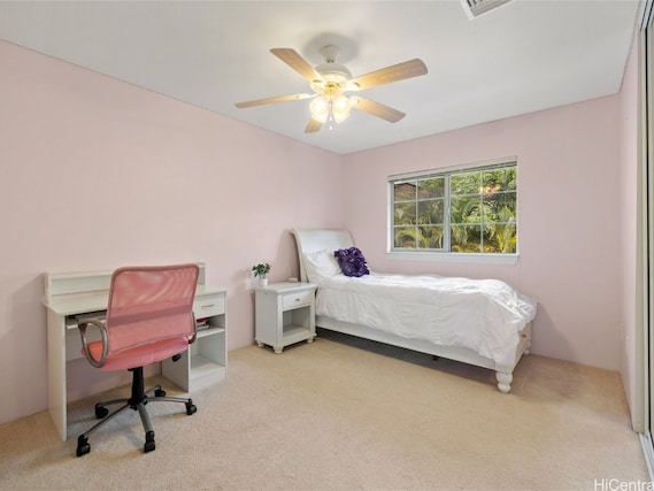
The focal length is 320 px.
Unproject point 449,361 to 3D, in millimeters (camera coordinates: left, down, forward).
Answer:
(-1148, 1088, 3044)

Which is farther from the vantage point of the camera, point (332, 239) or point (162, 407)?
point (332, 239)

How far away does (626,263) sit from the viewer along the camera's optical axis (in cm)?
228

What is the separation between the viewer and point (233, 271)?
11.0 feet

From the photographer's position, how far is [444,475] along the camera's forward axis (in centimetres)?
160

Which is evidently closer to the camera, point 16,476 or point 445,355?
point 16,476

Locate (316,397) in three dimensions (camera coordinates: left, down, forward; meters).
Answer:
(0.08, 1.12, 2.37)

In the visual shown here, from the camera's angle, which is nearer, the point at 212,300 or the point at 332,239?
the point at 212,300

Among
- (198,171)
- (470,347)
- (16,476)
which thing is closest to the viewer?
(16,476)

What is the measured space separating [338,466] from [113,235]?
2.29 m

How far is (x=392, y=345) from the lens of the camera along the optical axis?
11.1 feet

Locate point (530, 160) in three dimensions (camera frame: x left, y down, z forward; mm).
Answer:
(-2022, -848, 3252)

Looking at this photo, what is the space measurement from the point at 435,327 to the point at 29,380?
2976mm

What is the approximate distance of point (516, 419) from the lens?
207cm

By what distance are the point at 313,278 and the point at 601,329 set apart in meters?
2.74

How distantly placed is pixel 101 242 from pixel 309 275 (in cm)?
206

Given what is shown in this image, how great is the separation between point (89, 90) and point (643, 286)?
3834mm

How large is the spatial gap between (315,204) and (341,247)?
2.28 ft

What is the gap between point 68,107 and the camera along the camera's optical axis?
7.43 feet

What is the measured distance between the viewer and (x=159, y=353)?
6.18 ft

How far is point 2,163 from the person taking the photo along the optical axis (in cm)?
201

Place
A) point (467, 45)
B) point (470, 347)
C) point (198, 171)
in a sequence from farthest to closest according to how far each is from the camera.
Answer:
point (198, 171), point (470, 347), point (467, 45)

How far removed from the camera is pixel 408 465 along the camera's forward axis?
5.47 ft
